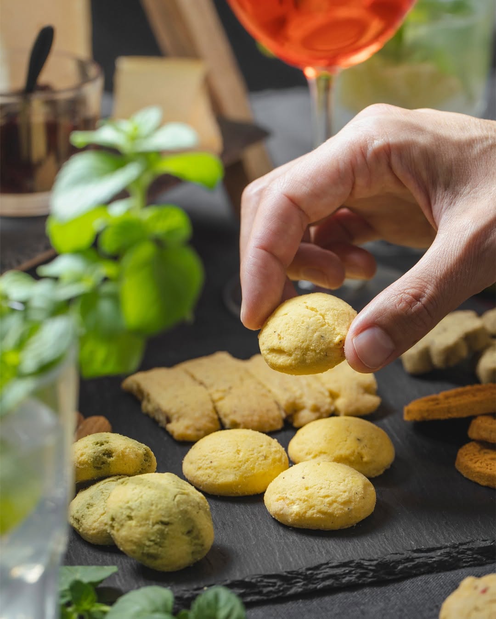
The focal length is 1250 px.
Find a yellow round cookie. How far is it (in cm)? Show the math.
Position in the image: (319, 496)
Endpoints: (264, 497), (374, 496)
Apparent size = sqrt((374 - 264)^2 + (497 - 496)^2) = 110 px
Physical size ≈ 4.1 cm
Depth = focal length * physical size / apparent size = 1250 * 4.1 / 110 = 46.6 cm
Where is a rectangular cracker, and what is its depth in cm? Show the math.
Position in the image: (235, 392)
Endpoints: (192, 359), (279, 428)
Apparent size = sqrt((279 - 192)^2 + (428 - 359)^2) = 111 px
Physical size ≈ 4.7 cm
Depth = focal length * physical size / apparent size = 1250 * 4.7 / 111 = 52.9 cm
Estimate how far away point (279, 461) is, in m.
0.486
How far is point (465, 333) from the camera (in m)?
0.566
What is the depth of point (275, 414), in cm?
52.2
